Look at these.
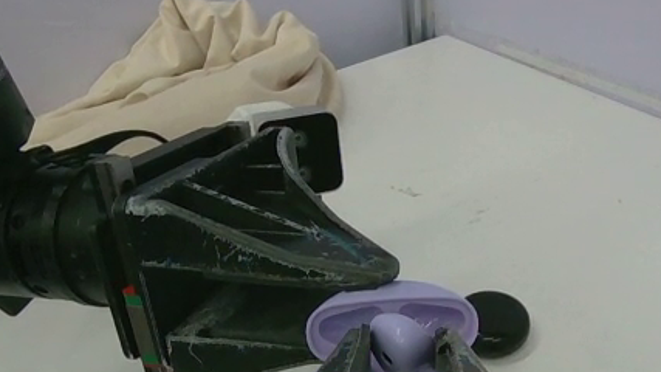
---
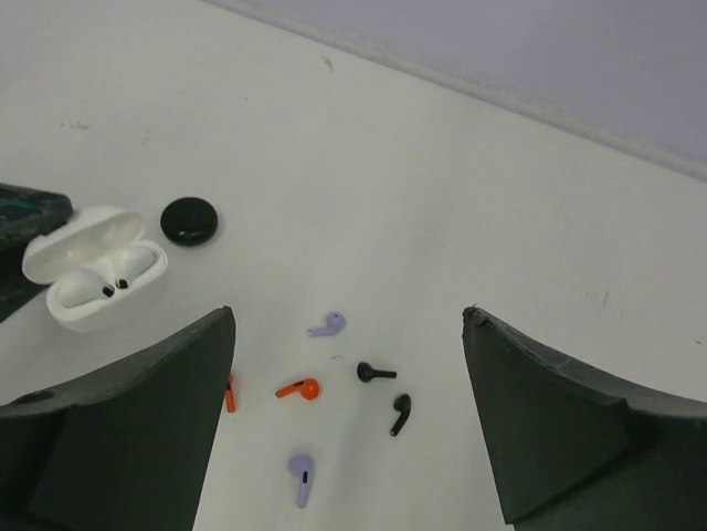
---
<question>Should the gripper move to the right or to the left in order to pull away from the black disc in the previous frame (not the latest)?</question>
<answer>left</answer>
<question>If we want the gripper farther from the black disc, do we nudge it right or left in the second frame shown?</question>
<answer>right</answer>
